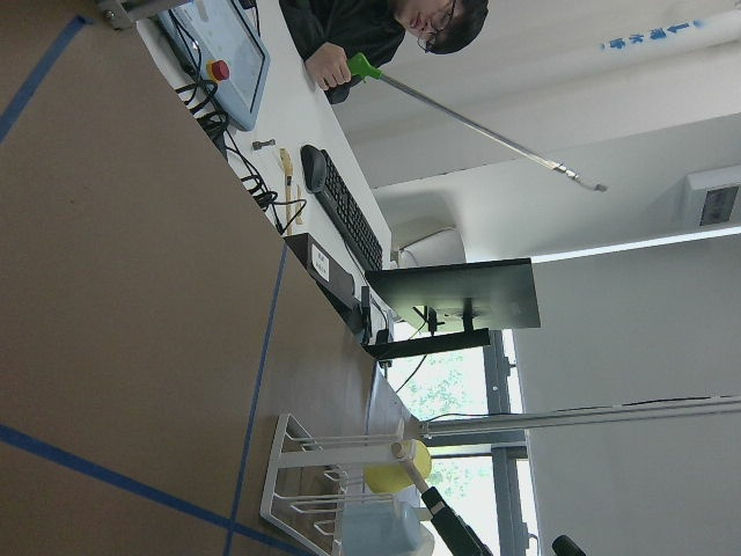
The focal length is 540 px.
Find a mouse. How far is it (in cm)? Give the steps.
Pixel: (313, 159)
Endpoints: (311, 145), (318, 191)
Size in the image = √((318 − 311)² + (191 − 145)²) = 47 px
True size ≈ 10.1 cm
Distance from the camera = focal length × true size ÷ size in the image = 540 × 10.1 ÷ 47 = 116.0 cm
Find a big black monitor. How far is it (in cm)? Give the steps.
Pixel: (469, 300)
Endpoints: (397, 313), (536, 301)
Size in the image = √((536 − 397)² + (313 − 301)²) = 140 px
True size ≈ 31.3 cm
Distance from the camera = focal length × true size ÷ size in the image = 540 × 31.3 ÷ 140 = 120.7 cm
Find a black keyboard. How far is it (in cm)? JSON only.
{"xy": [338, 203], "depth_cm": 132.6}
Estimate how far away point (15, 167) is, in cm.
39.9
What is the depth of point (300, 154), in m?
1.185
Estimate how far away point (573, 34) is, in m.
2.465
